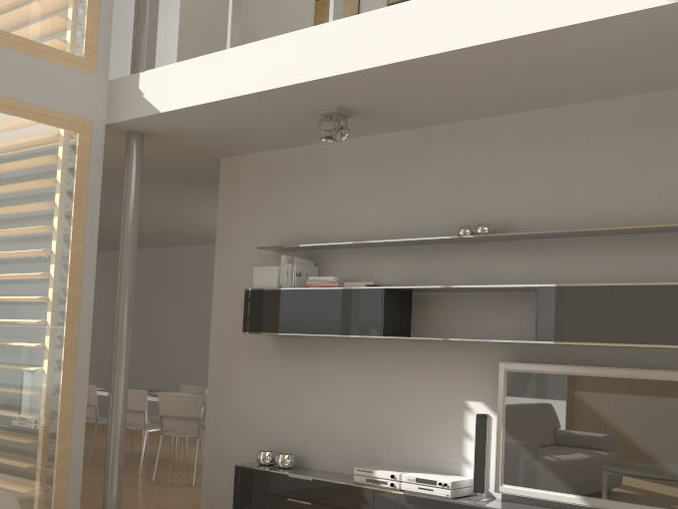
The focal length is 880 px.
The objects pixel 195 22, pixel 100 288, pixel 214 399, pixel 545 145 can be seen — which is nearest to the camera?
pixel 545 145

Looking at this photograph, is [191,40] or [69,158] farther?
[191,40]

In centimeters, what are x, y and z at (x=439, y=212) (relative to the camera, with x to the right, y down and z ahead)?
(62, -26, 551)

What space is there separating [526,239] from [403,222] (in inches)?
35.5

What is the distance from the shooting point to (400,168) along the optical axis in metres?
5.74

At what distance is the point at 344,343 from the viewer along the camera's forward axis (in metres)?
5.86

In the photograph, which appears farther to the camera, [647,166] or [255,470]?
[255,470]

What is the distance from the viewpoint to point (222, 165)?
22.4 feet

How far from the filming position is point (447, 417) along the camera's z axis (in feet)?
17.4

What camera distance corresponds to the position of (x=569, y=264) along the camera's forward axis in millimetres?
4914

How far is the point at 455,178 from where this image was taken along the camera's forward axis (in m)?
5.47

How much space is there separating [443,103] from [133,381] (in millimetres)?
9336

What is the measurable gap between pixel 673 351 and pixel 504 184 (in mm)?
1384

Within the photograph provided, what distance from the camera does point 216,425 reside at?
654 centimetres

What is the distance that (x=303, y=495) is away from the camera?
5.54 m

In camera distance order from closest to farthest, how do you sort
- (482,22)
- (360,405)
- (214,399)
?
1. (482,22)
2. (360,405)
3. (214,399)

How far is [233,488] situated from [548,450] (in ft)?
7.41

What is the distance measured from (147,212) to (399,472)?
5.48 m

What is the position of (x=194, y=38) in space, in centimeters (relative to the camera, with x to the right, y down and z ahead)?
(-116, -174, 722)

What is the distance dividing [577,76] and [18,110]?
332 cm

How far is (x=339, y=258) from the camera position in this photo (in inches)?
235

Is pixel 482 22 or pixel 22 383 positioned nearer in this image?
pixel 482 22

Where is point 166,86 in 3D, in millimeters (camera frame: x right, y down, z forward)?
(-1088, -1053, 5608)
